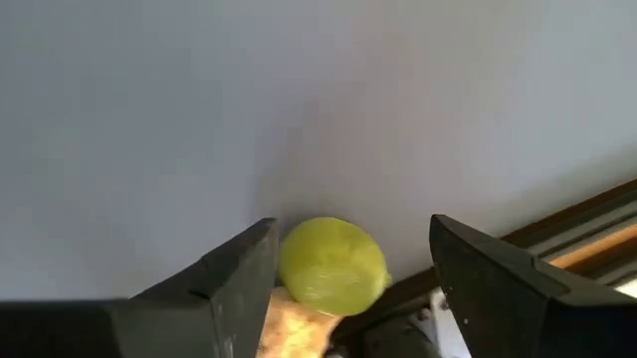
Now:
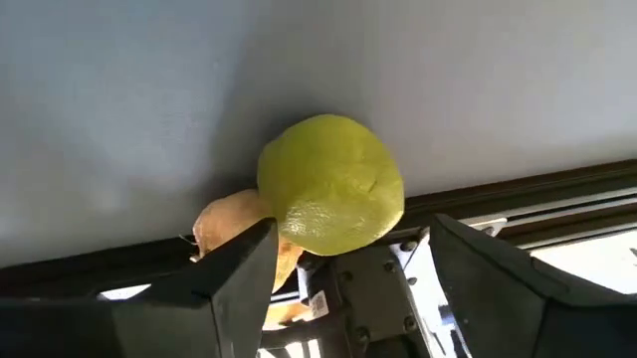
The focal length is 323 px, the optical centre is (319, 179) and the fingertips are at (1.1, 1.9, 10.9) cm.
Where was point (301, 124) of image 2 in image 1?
[301, 223]
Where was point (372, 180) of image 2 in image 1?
[348, 244]
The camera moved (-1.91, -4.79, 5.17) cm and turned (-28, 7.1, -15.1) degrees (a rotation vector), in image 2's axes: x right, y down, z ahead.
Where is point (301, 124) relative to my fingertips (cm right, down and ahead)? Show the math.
In image 1: (301, 223)
Lens distortion: small
With the camera's turn undone = (301, 223) rotated by (28, -7.1, 15.1) degrees = (268, 48)
Disparity in y = 48 - 124 = -76 px
Pixels from centre = 48 - 179 = -131 px
Depth = (focal length * move down - pixels from centre * move ahead) / disparity = (323 * (-4.79) - (-131) * 5.17) / (-76) = (-1547.17 - (-677.27)) / (-76) = -869.9 / (-76) = 11.4 cm
Right of the camera = (x - centre x) * depth / focal length = (301 - 319) * 11.4 / 323 = -0.6 cm
Down from the camera = (y - centre y) * depth / focal length = (124 - 179) * 11.4 / 323 = -1.9 cm
From the fingertips = (right, down, depth) - fingertips = (-0.6, -1.9, 11.4) - (1.1, 1.9, 10.9) = (-1.7, -3.8, 0.5) cm
Would closing now pinch that exact spot? no
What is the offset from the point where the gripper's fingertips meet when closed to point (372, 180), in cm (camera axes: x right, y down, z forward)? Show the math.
In image 1: (348, 244)
Lens distortion: small
With the camera's turn undone = (348, 244) rotated by (28, -7.1, 15.1) degrees = (311, 84)
Disparity in y = 84 - 180 = -96 px
Pixels from centre = 84 - 179 = -95 px
Depth = (focal length * move down - pixels from centre * move ahead) / disparity = (323 * (-4.79) - (-95) * 5.17) / (-96) = (-1547.17 - (-491.15)) / (-96) = -1056.02 / (-96) = 11.0 cm
Right of the camera = (x - centre x) * depth / focal length = (372 - 319) * 11.0 / 323 = 1.8 cm
Down from the camera = (y - centre y) * depth / focal length = (180 - 179) * 11.0 / 323 = 0.0 cm
From the fingertips = (right, down, depth) - fingertips = (1.8, 0.0, 11.0) - (1.1, 1.9, 10.9) = (0.7, -1.9, 0.1) cm
Would closing now pinch that exact spot? maybe
